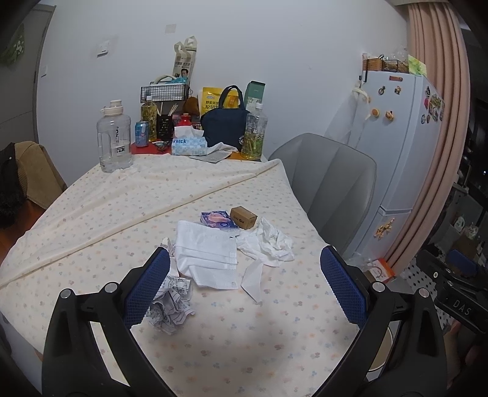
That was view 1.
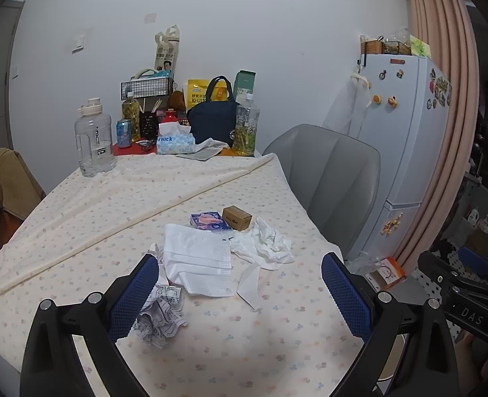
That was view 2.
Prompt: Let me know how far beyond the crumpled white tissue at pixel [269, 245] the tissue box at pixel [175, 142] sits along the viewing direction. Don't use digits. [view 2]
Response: thirty-four centimetres

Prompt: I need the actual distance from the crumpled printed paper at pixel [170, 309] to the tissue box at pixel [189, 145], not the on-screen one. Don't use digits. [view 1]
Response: sixty centimetres

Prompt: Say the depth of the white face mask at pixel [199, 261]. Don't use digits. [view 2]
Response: twenty-five centimetres

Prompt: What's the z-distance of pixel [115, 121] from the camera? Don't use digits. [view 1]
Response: forty-four centimetres

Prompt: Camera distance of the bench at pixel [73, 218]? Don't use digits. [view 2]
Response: thirty-one centimetres

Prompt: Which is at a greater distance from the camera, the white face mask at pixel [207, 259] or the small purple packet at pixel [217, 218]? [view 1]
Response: the small purple packet

